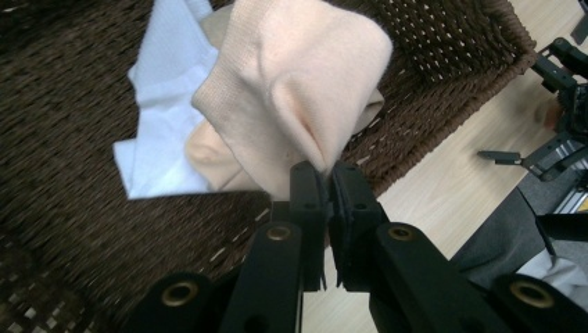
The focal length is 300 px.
Question: For my depth test, please say which of the basket floor at 63,125 and the peach cloth at 298,90 is the farther object. Answer in a sentence.
Answer: It would be the basket floor.

Question: Need depth of pixel 298,97 from the camera. Tell me briefly.
Answer: 10.7 centimetres, roughly.

Question: If I'm looking through this camera, how far away is the white cloth at 167,97? Answer in a sentence.
Answer: It's roughly 24.4 centimetres from the lens.

Question: Measure how far the basket floor at 63,125 and the peach cloth at 298,90 are from each other. Tell me briefly.
Answer: Straight line: 22.9 centimetres.

Question: The white cloth at 167,97 to pixel 219,229, how far? Tell me briefly.
Answer: Roughly 12.2 centimetres.

